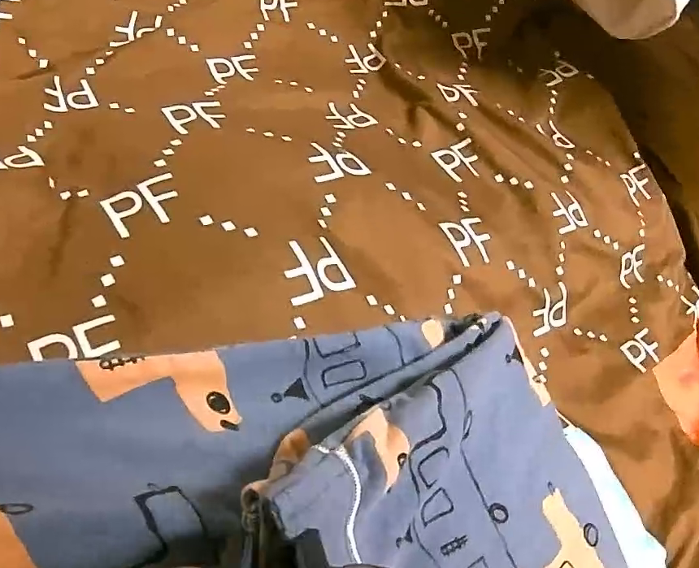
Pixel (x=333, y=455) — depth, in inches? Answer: 6.8 inches.
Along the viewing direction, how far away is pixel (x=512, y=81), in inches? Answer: 16.7 inches.
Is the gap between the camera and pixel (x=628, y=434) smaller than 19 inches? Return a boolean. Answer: True
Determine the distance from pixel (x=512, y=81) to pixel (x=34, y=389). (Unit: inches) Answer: 15.2 inches.
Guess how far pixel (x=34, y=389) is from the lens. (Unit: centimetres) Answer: 16.3 centimetres.
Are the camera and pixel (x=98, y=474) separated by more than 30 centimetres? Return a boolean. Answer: False
